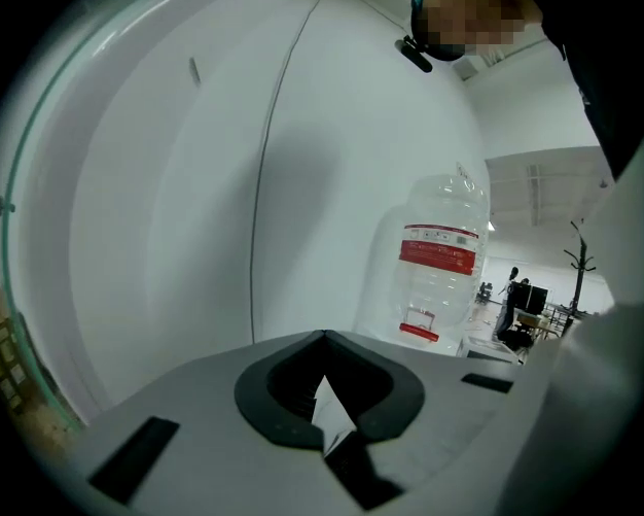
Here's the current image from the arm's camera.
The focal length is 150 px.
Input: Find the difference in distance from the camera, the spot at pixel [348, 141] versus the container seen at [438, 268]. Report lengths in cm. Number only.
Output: 8.6
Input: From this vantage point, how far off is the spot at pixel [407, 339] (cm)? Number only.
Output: 35.7
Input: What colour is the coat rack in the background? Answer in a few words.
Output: black
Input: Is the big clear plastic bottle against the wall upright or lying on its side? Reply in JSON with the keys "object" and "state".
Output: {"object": "big clear plastic bottle", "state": "upright"}
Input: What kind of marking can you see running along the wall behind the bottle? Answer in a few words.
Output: a thin dark line
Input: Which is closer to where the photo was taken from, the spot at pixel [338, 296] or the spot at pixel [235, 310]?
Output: spot at pixel [235, 310]
